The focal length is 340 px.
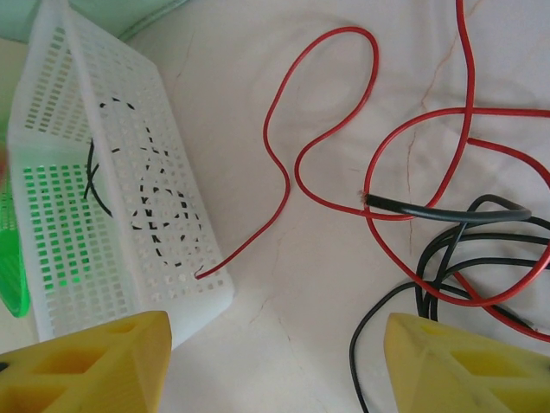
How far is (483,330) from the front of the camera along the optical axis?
0.175 m

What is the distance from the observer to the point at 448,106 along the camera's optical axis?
0.596ft

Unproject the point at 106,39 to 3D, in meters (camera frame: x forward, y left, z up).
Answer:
(0.301, 0.151, 0.150)

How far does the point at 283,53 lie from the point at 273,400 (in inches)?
10.92

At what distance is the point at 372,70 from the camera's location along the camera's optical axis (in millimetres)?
208

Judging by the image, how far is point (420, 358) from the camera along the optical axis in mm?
73

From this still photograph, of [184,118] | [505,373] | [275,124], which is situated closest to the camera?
[505,373]

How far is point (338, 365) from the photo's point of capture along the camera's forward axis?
0.774 feet

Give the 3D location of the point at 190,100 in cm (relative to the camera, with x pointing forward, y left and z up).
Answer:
(33.7, 8.4, 10.6)

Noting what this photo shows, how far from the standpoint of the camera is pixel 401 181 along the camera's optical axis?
0.200 m

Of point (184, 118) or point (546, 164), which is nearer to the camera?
point (546, 164)

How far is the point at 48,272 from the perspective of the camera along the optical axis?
391 mm

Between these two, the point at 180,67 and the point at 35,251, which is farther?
the point at 35,251

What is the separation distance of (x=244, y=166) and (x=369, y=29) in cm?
13.9

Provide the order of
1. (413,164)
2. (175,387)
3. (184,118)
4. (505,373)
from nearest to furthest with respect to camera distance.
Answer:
(505,373)
(413,164)
(184,118)
(175,387)

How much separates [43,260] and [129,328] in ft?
1.299

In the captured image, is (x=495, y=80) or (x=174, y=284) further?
(x=174, y=284)

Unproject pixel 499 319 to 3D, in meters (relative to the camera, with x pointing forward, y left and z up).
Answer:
(0.165, -0.109, -0.055)

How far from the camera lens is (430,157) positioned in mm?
189

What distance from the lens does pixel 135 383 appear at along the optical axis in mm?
73

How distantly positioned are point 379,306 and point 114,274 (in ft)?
1.114

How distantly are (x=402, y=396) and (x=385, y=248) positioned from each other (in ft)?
0.416

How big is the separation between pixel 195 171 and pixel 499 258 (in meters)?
0.261
